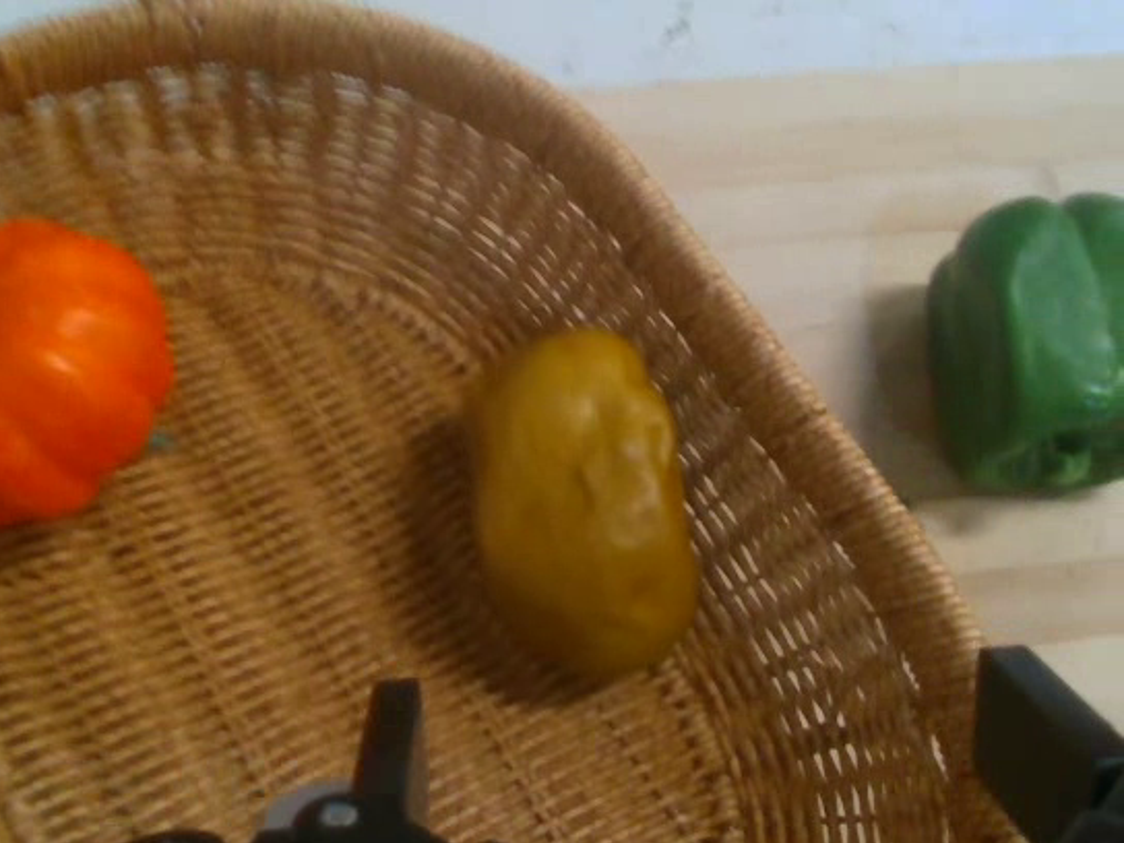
Sweeping the smooth potato away from the ribbed orange tomato at (3,368) means moving it which way in the image, right or left?
(A) right
(B) left
Answer: (A)
If a pan meant to centre the ribbed orange tomato at (3,368) went the wrong way, which edge of the view would the ribbed orange tomato at (3,368) drift toward, left or right?
(A) right
(B) left
Answer: (B)
